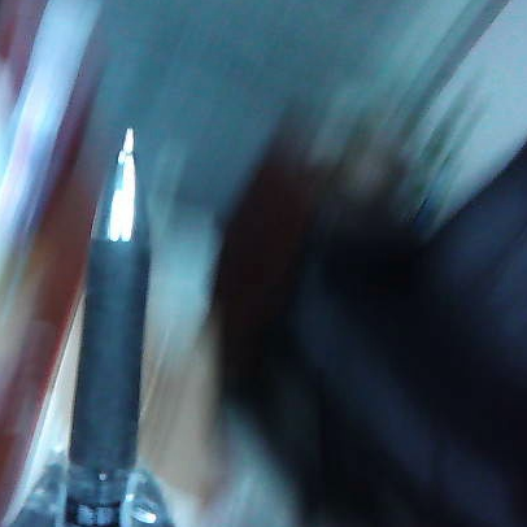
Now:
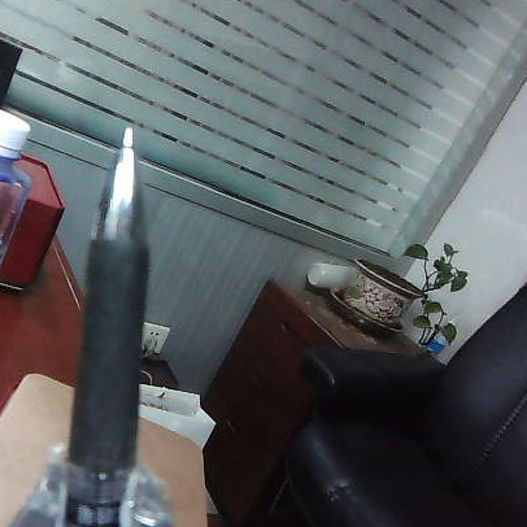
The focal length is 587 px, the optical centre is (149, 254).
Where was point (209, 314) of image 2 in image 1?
[227, 143]
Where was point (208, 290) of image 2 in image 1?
[227, 119]
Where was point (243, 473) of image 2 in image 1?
[248, 288]
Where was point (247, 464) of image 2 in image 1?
[252, 280]
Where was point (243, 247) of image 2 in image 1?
[265, 76]
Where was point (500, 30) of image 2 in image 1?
out of view
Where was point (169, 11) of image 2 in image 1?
out of view
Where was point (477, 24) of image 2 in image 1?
out of view
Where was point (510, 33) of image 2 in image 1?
out of view
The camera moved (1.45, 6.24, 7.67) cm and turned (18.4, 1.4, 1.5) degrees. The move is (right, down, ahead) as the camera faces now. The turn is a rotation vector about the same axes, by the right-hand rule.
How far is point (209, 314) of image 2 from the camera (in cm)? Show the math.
In image 1: (227, 143)
Lens distortion: small
Without the rotation = (227, 143) rotated by (-18.4, -1.4, -1.5) degrees = (211, 332)
Disparity in y = 332 − 314 = 18 px
Pixels from centre = 332 − 254 = 78 px
Depth = (focal length × move down − pixels from centre × move ahead) / disparity = (587 × 6.24 − 78 × 7.67) / 18 = (3662.88 − 598.26) / 18 = 3064.62 / 18 = 170.3 cm
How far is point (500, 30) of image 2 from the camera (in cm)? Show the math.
In image 1: out of view, so can't triangulate
Depth ≈ 167.4 cm
